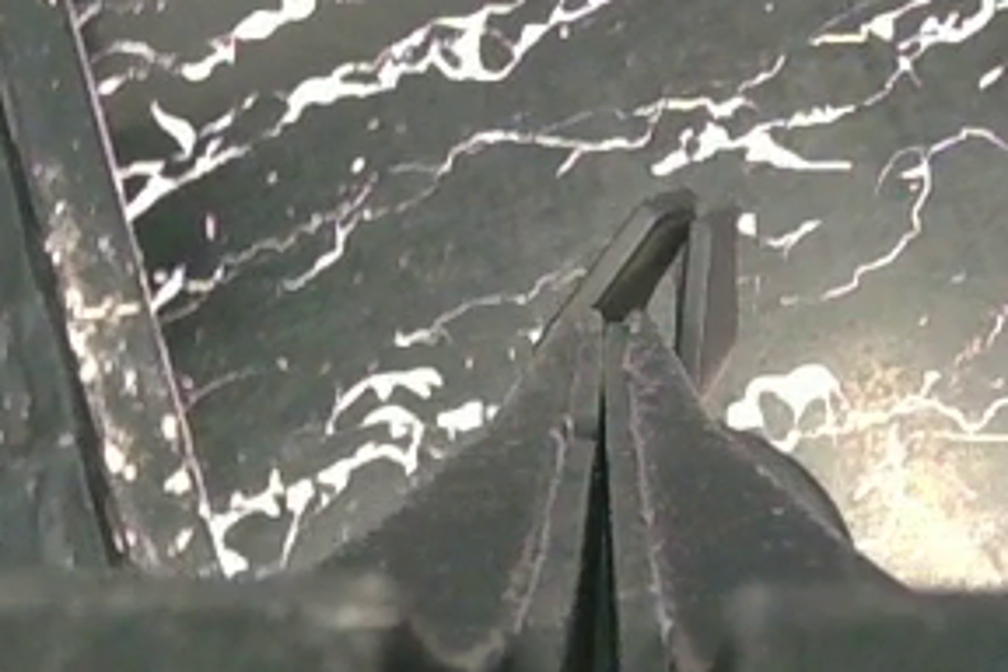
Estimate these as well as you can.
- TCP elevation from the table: 29.3 centimeters
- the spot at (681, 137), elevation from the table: 0.0 centimeters
